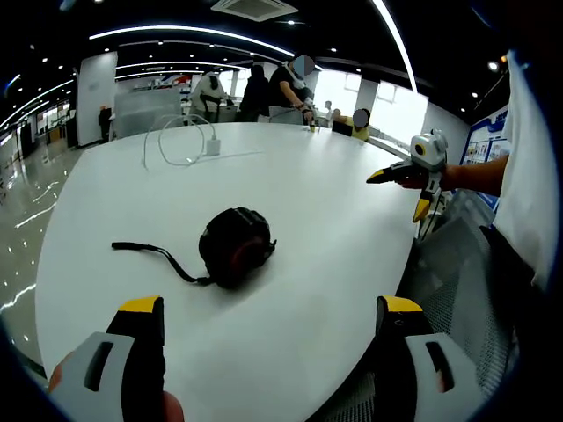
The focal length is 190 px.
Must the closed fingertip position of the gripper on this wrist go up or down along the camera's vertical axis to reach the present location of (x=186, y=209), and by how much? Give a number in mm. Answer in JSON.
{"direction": "up", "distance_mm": 67}

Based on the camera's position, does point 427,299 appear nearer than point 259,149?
Yes

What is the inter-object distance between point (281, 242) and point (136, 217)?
274 millimetres

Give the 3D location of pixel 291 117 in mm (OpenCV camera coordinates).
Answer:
(137, -930, 1615)

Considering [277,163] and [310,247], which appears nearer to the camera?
[310,247]

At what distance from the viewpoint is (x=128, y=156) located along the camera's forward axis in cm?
49.7

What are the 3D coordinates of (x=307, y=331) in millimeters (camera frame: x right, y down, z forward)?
(35, 138, 185)

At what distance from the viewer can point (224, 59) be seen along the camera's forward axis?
15.333 ft

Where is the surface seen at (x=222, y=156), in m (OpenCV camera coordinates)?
(-0.185, -0.196, 0.586)

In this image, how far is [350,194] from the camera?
51.6 cm

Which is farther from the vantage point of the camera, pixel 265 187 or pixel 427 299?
pixel 265 187

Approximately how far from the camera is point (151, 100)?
2.608 feet

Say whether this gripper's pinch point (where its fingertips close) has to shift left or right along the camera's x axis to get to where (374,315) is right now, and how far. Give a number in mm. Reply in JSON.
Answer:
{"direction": "right", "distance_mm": 133}

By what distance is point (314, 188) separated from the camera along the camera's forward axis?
19.63 inches

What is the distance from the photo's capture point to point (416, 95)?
10.811 feet

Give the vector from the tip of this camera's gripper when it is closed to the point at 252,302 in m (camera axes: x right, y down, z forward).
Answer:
(-0.033, 0.049, 0.091)

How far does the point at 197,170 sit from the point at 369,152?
1.29 m

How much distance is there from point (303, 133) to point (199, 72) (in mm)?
6375

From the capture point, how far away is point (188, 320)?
0.549 ft

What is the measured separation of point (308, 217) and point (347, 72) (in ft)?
20.93

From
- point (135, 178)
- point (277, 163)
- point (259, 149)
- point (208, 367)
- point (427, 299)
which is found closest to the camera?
point (208, 367)

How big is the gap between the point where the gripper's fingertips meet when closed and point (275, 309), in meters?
0.11

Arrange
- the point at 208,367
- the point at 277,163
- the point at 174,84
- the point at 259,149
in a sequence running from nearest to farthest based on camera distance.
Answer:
the point at 208,367, the point at 277,163, the point at 259,149, the point at 174,84

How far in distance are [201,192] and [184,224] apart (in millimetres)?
113

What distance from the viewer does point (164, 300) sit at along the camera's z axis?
0.581ft

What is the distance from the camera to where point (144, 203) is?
12.39 inches

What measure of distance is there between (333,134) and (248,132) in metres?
1.08
